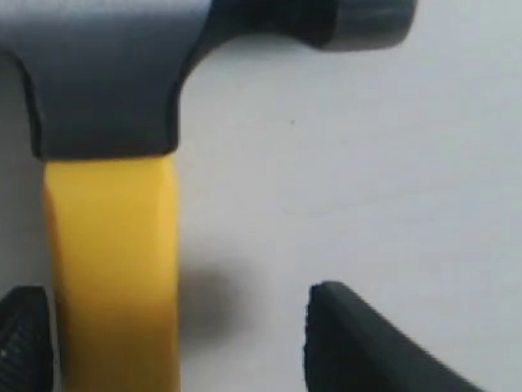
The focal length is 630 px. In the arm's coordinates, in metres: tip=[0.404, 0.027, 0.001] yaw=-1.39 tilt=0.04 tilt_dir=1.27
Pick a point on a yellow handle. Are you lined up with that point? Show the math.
Yellow handle: pixel (111, 209)
Spot straight below the gripper: (181, 329)
Error right in the picture: about -0.014 m
Error up in the picture: about 0.025 m
Picture right, in the arm's axes = (cos(yaw), sin(yaw)) = (cos(-1.39), sin(-1.39)) = (0.180, -0.984)
Picture up, in the arm's axes = (-sin(yaw), cos(yaw)) = (0.984, 0.180)
Move = error right * picture right + error up * picture up = -0.014 * (0.180, -0.984) + 0.025 * (0.984, 0.180) = (0.022, 0.018) m
Goal = tip + move = (0.404, 0.027) + (0.022, 0.018) = (0.426, 0.045) m
Length of the move = sqrt(0.022^2 + 0.018^2) = 0.028 m
Lined up (within 0.02 m)? 0.028 >= 0.02, so no
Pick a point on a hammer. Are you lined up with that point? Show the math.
Hammer: pixel (107, 8)
Spot straight below the gripper: (181, 329)
Error right in the picture: about -0.014 m
Error up in the picture: about 0.061 m
Picture right, in the arm's axes = (cos(yaw), sin(yaw)) = (cos(-1.39), sin(-1.39)) = (0.180, -0.984)
Picture up, in the arm's axes = (-sin(yaw), cos(yaw)) = (0.984, 0.180)
Move = error right * picture right + error up * picture up = -0.014 * (0.180, -0.984) + 0.061 * (0.984, 0.180) = (0.058, 0.025) m
Goal = tip + move = (0.404, 0.027) + (0.058, 0.025) = (0.462, 0.052) m
Length of the move = sqrt(0.058^2 + 0.025^2) = 0.063 m
Lined up (within 0.02 m)? 0.063 >= 0.02, so no
